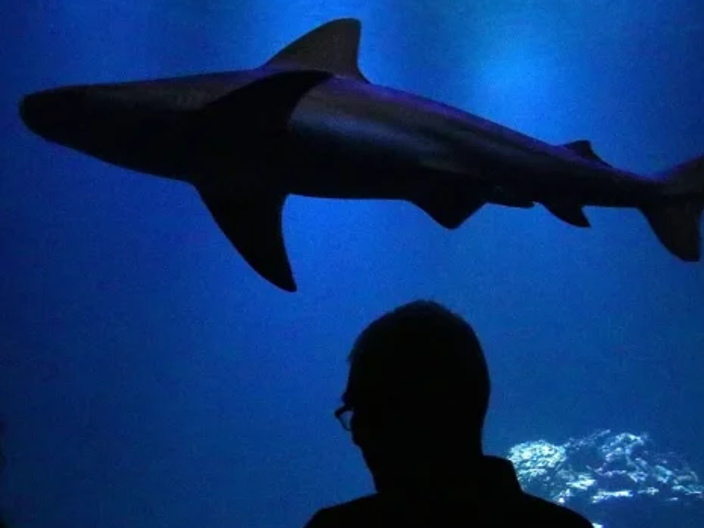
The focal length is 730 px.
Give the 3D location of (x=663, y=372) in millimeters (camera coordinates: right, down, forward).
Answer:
(18653, 6585, 44733)

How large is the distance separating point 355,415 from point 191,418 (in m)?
54.0

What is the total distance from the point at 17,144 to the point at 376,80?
17271 mm

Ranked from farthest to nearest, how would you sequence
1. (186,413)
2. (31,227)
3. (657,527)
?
(186,413), (31,227), (657,527)

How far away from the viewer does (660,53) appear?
29760 mm

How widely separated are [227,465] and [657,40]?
34724 mm

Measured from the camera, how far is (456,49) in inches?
1059

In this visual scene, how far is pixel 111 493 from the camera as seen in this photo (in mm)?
33267

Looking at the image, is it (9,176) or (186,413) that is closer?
(9,176)

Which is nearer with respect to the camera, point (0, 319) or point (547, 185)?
point (547, 185)

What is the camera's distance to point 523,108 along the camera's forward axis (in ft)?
125

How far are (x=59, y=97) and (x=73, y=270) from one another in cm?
4086

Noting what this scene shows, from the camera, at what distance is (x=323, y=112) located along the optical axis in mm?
3151

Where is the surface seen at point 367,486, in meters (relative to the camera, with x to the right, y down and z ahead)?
(0.94, 14.17, 45.82)

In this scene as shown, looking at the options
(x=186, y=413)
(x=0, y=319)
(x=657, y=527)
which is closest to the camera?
(x=657, y=527)

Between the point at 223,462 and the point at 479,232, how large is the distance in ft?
89.8

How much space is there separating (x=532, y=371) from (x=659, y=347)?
928cm

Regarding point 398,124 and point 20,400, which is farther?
point 20,400

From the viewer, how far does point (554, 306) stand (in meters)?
68.6

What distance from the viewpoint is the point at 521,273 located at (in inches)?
2468

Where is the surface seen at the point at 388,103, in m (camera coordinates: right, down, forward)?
(0.16, -0.71, 3.29)

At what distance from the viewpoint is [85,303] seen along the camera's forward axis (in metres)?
40.4

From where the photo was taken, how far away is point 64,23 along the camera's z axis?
75.7 feet
